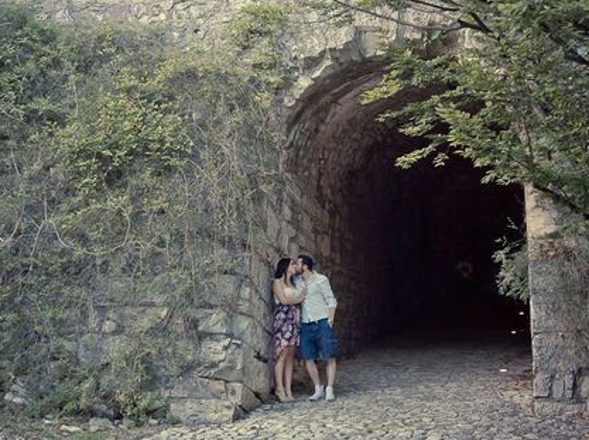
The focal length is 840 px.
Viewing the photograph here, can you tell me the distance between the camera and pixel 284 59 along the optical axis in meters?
7.35

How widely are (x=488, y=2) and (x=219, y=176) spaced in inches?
130

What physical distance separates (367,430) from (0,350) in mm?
2854

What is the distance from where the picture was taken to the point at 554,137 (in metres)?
4.59

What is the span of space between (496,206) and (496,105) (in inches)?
485

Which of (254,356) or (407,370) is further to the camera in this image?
(407,370)

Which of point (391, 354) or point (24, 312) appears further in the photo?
point (391, 354)

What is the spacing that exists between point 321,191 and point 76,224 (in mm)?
3108

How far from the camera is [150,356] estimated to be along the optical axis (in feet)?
21.3

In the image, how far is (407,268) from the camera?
46.0 ft

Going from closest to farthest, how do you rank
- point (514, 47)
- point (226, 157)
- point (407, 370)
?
point (514, 47)
point (226, 157)
point (407, 370)

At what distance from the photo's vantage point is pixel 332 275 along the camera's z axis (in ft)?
31.0

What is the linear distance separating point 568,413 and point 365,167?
5.02 m

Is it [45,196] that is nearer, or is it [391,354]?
[45,196]

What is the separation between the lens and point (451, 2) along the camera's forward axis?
449 centimetres

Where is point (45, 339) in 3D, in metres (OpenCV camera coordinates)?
(-1.90, 0.91, 6.64)

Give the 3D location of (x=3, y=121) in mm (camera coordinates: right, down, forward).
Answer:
(-2459, -836, 7297)

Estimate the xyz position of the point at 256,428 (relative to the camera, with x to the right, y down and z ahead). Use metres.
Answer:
(-0.26, 1.45, 5.92)

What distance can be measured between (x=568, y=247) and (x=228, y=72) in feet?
10.4

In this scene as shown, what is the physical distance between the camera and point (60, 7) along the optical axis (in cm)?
812

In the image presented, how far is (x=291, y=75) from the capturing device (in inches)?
290

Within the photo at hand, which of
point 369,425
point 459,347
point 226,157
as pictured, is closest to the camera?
point 369,425

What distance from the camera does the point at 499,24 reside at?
160 inches
